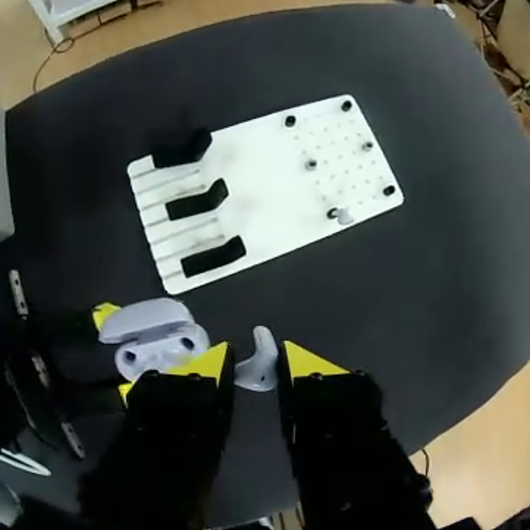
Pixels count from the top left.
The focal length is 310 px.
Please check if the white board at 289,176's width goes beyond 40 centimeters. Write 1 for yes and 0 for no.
0
